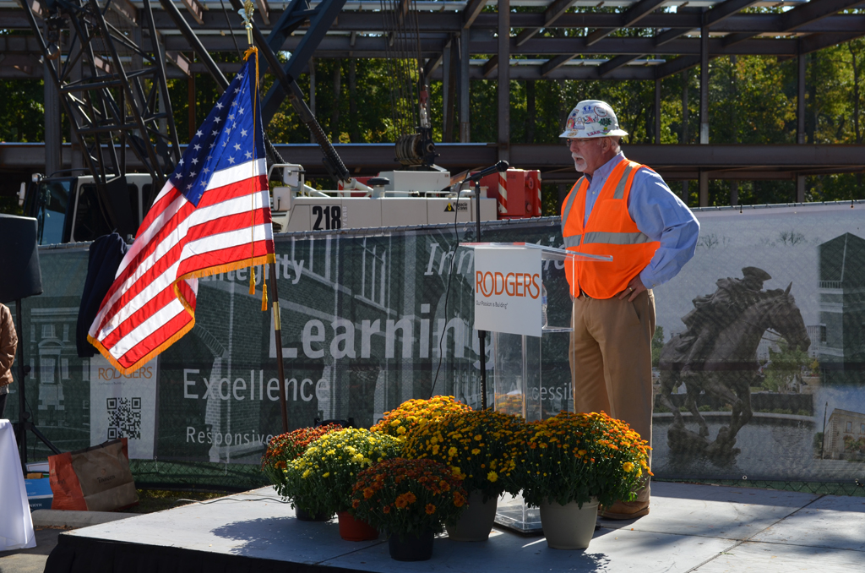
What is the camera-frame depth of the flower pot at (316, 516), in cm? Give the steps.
Opposite edges: (294, 509), (331, 517)
True size parallel to the image plane ≈ 21.8 cm
Size in pixels = √((331 - 294)² + (517 - 509)²) = 38 px
Focal length ≈ 950 px
Distance from the camera = focal length · true size / size in pixels = 950 · 21.8 / 38 = 545.0 cm
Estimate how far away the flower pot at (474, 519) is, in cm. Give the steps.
Opposite edges: (474, 490), (474, 541)
True size parallel to the image plane ≈ 26.2 cm
Size in pixels = 541 - 490 = 51 px
Distance from the camera = focal length · true size / size in pixels = 950 · 26.2 / 51 = 488.0 cm
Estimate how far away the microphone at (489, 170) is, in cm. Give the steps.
Opposite edges: (464, 180), (506, 160)
True size parallel to the image plane ≈ 30.4 cm
Size in pixels = √((506 - 464)² + (180 - 160)²) = 47 px
Distance from the camera = focal length · true size / size in pixels = 950 · 30.4 / 47 = 614.5 cm
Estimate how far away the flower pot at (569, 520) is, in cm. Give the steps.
Opposite edges: (540, 518), (596, 518)
True size parallel to the image plane ≈ 27.4 cm
Size in pixels = 596 - 540 = 56 px
Distance from the camera = focal length · true size / size in pixels = 950 · 27.4 / 56 = 464.8 cm
